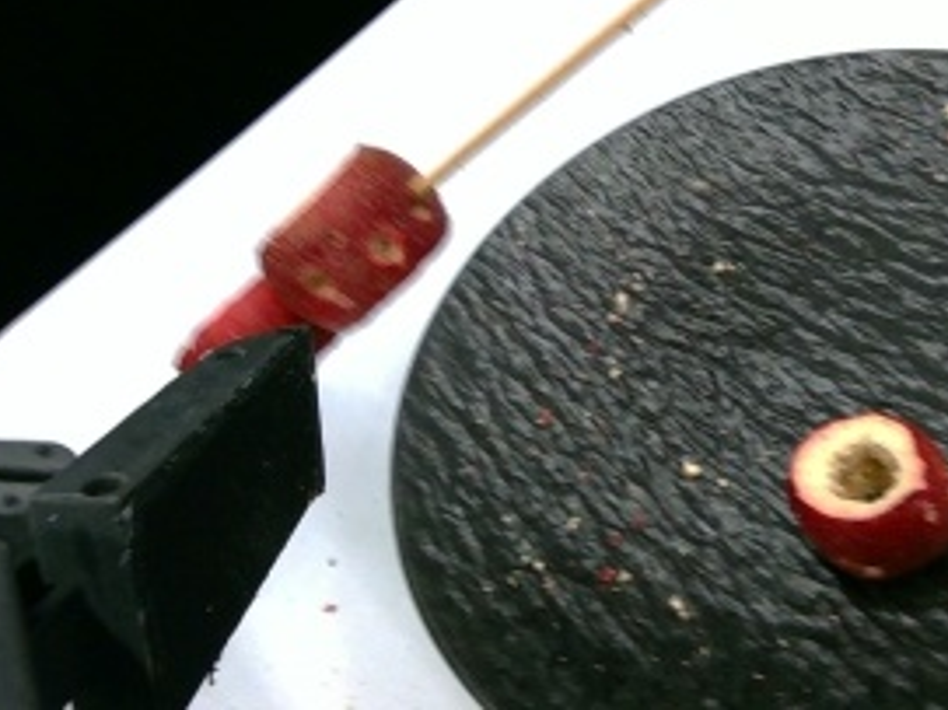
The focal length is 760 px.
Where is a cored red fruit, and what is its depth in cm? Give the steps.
Location: (872, 484)
Opposite edges: (837, 422), (910, 569)
Apparent size = √((910 − 837)² + (569 − 422)²) = 164 px
Real size ≈ 3.0 cm
Depth = focal length × real size / apparent size = 760 × 3.0 / 164 = 13.9 cm
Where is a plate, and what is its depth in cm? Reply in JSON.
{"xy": [767, 271], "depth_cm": 21.1}
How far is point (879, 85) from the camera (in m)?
0.223
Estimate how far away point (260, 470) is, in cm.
7.8
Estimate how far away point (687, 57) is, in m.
0.318
